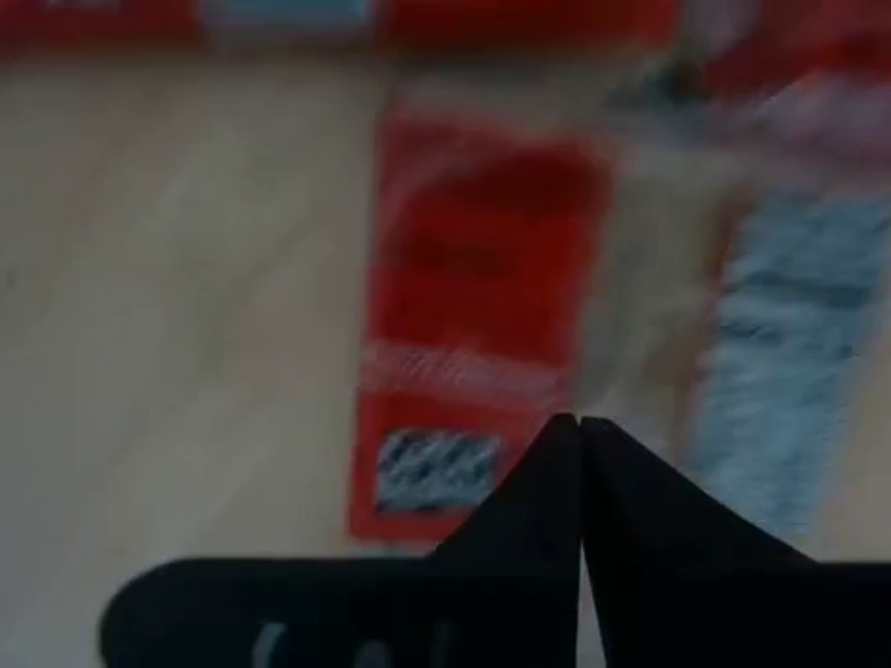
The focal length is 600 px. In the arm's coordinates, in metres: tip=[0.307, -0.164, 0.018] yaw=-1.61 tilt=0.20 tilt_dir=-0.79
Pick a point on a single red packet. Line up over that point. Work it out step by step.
Single red packet: pixel (470, 353)
Going straight down, the gripper lands at: (553, 395)
Offset right in the picture: about -0.019 m
Offset up in the picture: about 0.011 m
Picture right, in the arm's axes = (cos(yaw), sin(yaw)) = (cos(-1.61), sin(-1.61)) = (-0.039, -0.999)
Picture up, in the arm's axes = (-sin(yaw), cos(yaw)) = (0.999, -0.039)
Move = offset right * picture right + offset up * picture up = -0.019 * (-0.039, -0.999) + 0.011 * (0.999, -0.039) = (0.012, 0.019) m
Target = tip + move = (0.307, -0.164) + (0.012, 0.019) = (0.319, -0.145) m
Distance to move = sqrt(0.012^2 + 0.019^2) = 0.022 m
Lined up before the move (within 0.02 m)? 0.022 >= 0.02, so no
